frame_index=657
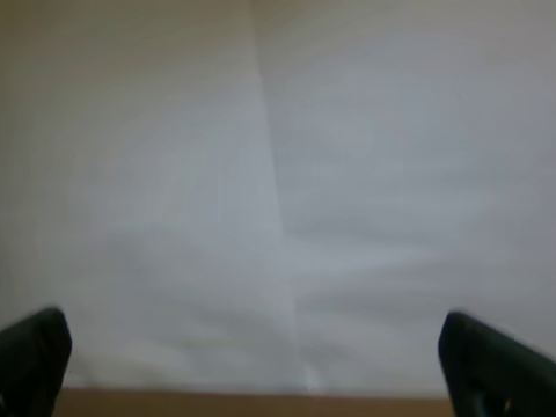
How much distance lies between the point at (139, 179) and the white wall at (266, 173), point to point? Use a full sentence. Taking depth into account, the point at (139, 179) and the white wall at (266, 173) are 0.264 m apart.
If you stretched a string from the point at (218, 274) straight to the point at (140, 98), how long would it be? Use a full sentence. The distance from the point at (218, 274) to the point at (140, 98) is 0.371 m.
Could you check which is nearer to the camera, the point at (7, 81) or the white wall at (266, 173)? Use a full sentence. Comparing how far the point at (7, 81) and the white wall at (266, 173) are from the camera, the nearer is the white wall at (266, 173).
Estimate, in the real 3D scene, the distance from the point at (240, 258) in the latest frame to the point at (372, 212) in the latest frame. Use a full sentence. The point at (240, 258) in the latest frame and the point at (372, 212) in the latest frame sit about 0.255 m from each other.
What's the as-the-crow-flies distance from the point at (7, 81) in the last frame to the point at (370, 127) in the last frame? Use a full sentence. distance from the point at (7, 81) in the last frame to the point at (370, 127) in the last frame is roughly 0.763 m
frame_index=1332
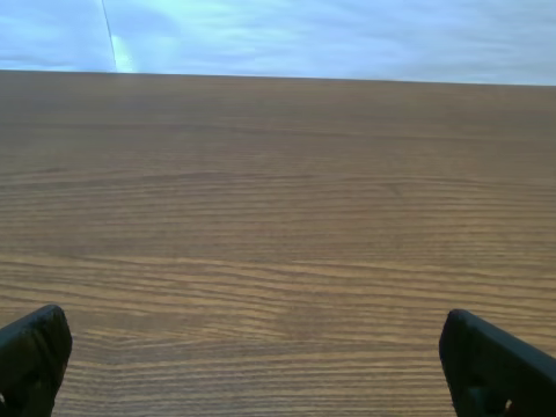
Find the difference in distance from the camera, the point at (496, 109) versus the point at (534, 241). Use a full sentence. The additional distance from the camera to the point at (496, 109), beyond the point at (534, 241), is 0.210 m.
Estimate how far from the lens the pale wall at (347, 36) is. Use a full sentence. The pale wall at (347, 36) lies at roughly 0.580 m from the camera.
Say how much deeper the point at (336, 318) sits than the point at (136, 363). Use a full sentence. From the camera, the point at (336, 318) is more distant than the point at (136, 363) by 0.042 m.
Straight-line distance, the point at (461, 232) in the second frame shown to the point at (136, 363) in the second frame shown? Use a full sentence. A string stretched from the point at (461, 232) in the second frame shown to the point at (136, 363) in the second frame shown would measure 0.301 m.
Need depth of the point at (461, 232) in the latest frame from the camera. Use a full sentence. The distance from the camera to the point at (461, 232) in the latest frame is 0.364 m.
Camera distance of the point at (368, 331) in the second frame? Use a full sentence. Looking through the camera, the point at (368, 331) in the second frame is about 0.274 m away.
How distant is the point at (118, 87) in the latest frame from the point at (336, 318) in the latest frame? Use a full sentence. The point at (336, 318) in the latest frame and the point at (118, 87) in the latest frame sit about 0.474 m from each other.
